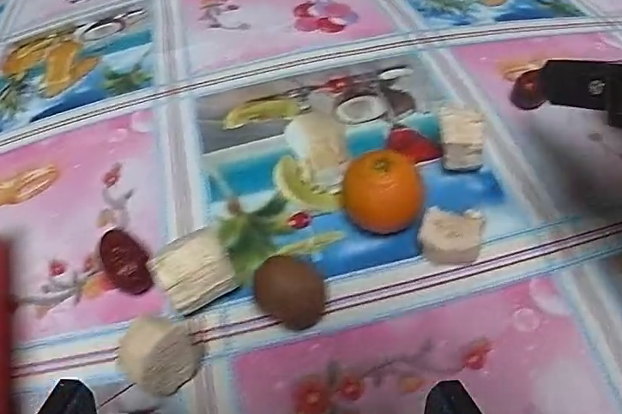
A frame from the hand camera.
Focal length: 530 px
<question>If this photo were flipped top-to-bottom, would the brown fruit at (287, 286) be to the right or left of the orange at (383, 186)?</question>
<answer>left</answer>
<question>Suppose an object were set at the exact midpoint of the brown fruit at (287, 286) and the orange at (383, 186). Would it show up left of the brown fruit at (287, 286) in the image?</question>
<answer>no</answer>
